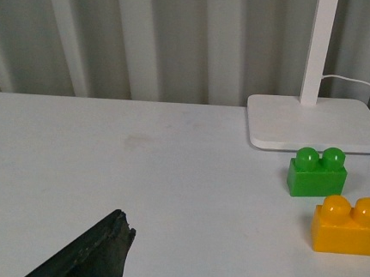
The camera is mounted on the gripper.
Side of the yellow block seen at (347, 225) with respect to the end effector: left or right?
The answer is right.

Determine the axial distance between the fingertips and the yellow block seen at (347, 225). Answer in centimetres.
Around 17.5 cm forward.

